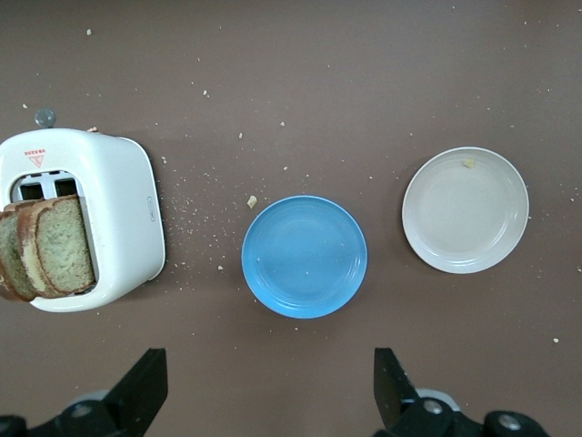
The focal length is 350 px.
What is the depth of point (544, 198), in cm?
55.7
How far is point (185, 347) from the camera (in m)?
0.60
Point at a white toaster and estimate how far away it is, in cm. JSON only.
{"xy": [117, 209], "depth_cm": 43.5}
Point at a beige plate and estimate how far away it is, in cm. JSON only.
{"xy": [466, 209], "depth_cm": 55.7}
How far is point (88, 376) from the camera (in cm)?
60.5
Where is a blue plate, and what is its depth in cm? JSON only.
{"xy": [306, 257], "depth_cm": 57.1}
